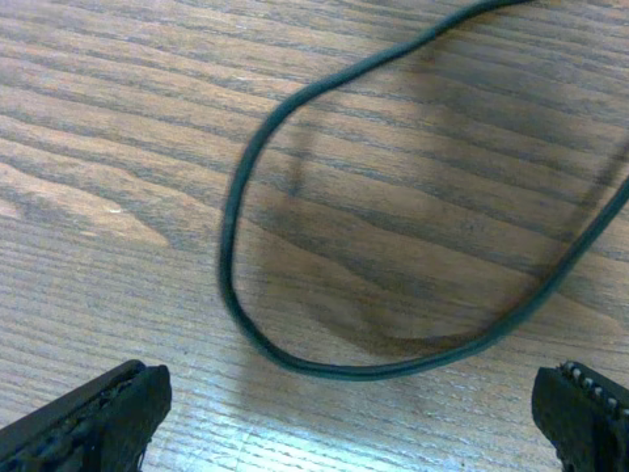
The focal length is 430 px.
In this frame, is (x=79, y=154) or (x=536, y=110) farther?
(x=79, y=154)

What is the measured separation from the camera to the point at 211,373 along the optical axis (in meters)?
0.151

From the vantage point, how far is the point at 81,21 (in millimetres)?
182

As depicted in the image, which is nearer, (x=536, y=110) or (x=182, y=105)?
(x=536, y=110)

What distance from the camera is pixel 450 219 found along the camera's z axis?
146 mm

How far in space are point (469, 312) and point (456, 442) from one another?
4.3 cm

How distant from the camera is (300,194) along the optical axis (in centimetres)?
15.6

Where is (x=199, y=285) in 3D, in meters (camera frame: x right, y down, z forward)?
(-0.041, 0.018, 0.157)

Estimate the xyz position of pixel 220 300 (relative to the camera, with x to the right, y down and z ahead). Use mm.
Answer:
(-33, 23, 155)

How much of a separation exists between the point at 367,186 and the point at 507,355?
0.247 feet

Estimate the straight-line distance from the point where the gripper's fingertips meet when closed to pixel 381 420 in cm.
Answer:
5.5

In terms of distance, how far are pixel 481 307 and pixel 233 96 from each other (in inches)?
4.72

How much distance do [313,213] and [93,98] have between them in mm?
100

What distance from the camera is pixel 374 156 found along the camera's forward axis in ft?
0.506

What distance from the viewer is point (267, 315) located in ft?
0.497

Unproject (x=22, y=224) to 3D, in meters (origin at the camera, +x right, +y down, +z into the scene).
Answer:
(-0.110, -0.004, 0.171)

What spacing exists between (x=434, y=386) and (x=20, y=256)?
0.159m

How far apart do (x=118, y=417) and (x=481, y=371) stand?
109 millimetres

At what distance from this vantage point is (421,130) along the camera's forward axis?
153 mm

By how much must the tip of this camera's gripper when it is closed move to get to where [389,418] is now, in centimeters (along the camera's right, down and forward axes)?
(1.7, 2.7, 4.5)

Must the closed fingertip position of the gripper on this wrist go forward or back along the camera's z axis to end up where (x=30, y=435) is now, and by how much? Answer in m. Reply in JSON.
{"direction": "back", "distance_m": 0.028}

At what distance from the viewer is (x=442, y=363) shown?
0.139 m

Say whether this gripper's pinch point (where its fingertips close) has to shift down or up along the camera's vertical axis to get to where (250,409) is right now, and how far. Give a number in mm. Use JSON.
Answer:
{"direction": "down", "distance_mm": 25}

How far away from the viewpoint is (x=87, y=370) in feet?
0.520

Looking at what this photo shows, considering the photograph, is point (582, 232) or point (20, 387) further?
point (20, 387)
